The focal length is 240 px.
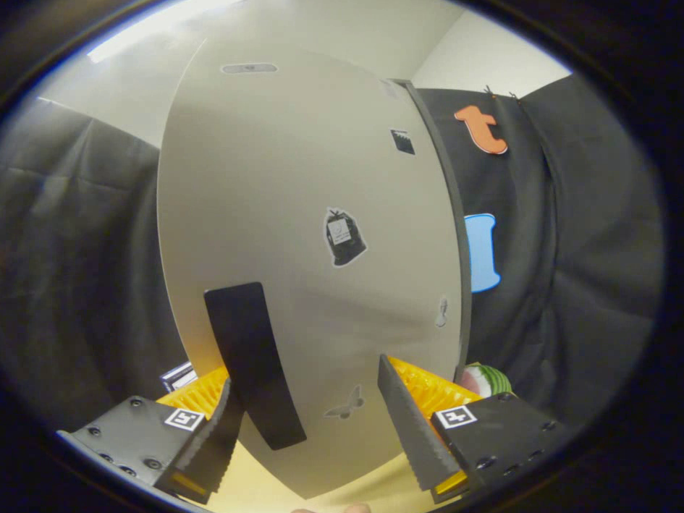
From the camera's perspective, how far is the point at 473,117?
633mm

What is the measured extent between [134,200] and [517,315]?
1.476 meters

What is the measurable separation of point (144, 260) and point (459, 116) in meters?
1.250

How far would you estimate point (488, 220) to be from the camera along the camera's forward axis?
2.235 feet

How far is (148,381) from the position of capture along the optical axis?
18.22 inches

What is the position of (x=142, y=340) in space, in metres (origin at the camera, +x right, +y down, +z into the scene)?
(-0.631, 0.301, 0.507)

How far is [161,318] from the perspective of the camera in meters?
0.592

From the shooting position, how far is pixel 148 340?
1.722ft

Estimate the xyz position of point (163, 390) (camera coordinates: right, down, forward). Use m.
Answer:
(-0.590, 0.513, 0.497)

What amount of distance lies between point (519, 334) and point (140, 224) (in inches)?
58.37

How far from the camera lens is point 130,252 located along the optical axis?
0.543m

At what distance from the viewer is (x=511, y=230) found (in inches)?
26.27

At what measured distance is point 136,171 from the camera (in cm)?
57.8

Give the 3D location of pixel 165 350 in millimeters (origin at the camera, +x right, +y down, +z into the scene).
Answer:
(-581, 354, 564)

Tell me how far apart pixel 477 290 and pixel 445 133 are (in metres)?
0.632

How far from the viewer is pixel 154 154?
664 mm

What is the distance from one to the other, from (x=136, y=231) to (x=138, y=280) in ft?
0.629

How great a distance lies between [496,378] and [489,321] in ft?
1.037
